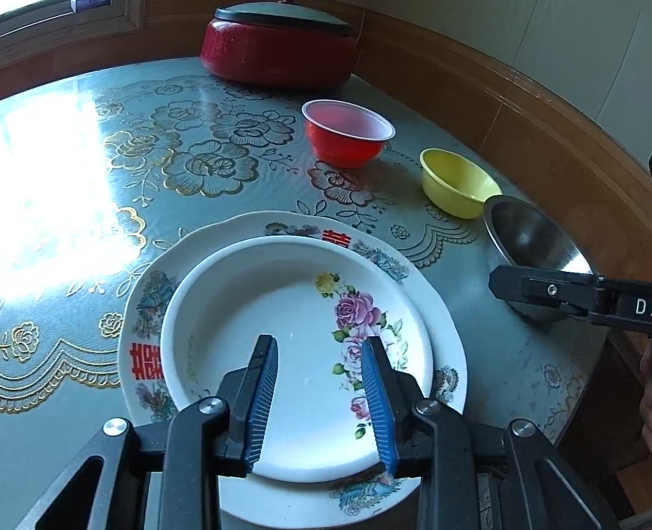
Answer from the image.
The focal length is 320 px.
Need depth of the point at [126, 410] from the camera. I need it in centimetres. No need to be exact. Approximately 15 cm
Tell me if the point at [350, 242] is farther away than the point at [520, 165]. No
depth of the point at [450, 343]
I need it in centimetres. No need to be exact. Approximately 19 cm
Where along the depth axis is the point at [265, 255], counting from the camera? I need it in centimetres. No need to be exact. Approximately 21 cm
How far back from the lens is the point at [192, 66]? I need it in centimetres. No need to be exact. Approximately 57 cm
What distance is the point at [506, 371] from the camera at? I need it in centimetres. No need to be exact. Approximately 24 cm
